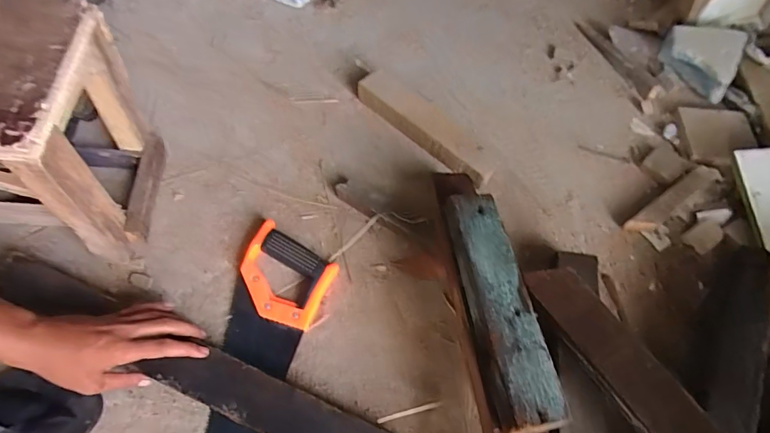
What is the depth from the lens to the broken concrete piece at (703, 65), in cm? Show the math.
Edges: (662, 43), (737, 72)
Actual span parallel to the image plane ≈ 14.9 cm
Span in pixels = √((737 - 662)² + (72 - 43)²) = 80 px
Focal length ≈ 450 px
Depth = focal length × actual span / span in pixels = 450 × 14.9 / 80 = 83.8 cm
